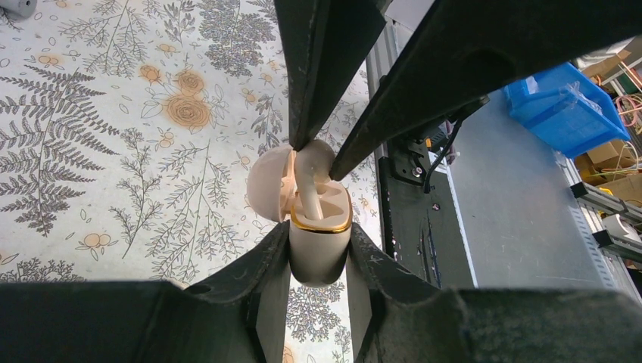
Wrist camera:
[request] Which one's further back, the point at [395, 181] or the point at [555, 282]? Use a full sentence.
[reply] Depth comparison of the point at [395, 181] and the point at [555, 282]: the farther is the point at [555, 282].
[request] Can you tell how far the point at [486, 262] is from the camera (cm)? Use a full sentence.
[reply] The point at [486, 262] appears at a camera distance of 44 cm.
[request] Quick one: depth of the point at [484, 240] (cm)? Use a full sentence.
[reply] Looking through the camera, the point at [484, 240] is about 46 cm away.
[request] The point at [618, 65] closer than 680 cm to the lens?
[reply] yes
